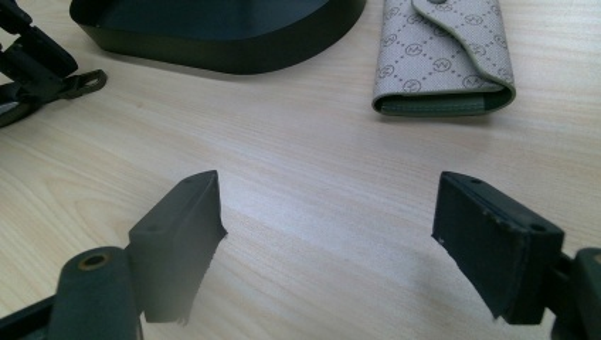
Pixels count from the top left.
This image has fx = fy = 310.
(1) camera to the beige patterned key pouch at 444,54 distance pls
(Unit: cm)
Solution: 15.5 centimeters
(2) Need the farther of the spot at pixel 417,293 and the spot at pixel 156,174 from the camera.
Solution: The spot at pixel 156,174
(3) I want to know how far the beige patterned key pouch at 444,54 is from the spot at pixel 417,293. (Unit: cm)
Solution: 11.6 centimeters
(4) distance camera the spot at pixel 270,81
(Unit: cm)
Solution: 20.9 centimeters
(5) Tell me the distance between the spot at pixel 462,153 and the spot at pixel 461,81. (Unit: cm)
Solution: 3.4 centimeters
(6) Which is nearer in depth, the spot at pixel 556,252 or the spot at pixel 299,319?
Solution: The spot at pixel 556,252
